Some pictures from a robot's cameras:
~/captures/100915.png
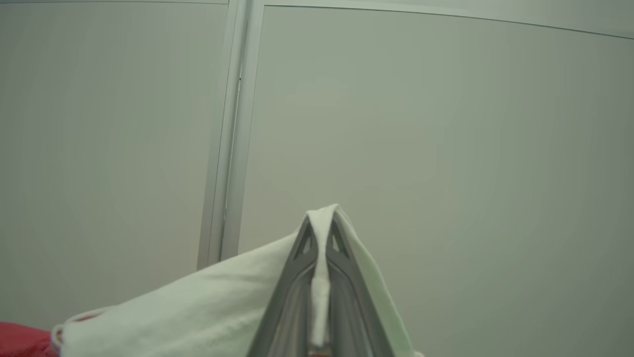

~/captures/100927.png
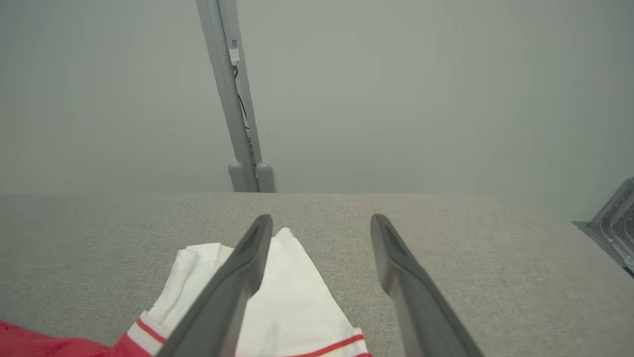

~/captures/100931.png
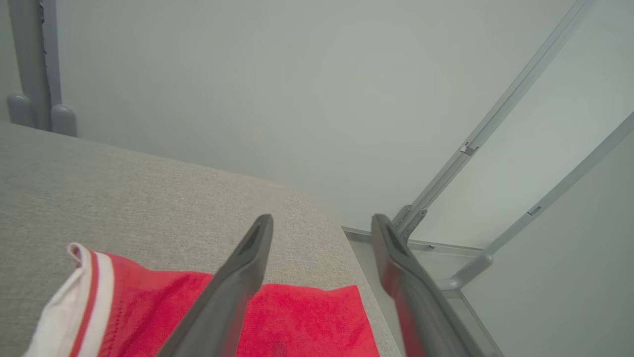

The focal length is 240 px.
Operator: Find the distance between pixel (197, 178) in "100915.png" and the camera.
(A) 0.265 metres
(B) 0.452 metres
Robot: (B)
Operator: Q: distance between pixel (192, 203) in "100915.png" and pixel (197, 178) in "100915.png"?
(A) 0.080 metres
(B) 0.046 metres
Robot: (B)
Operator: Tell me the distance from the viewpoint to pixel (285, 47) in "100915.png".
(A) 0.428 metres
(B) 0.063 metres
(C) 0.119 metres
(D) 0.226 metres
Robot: (A)
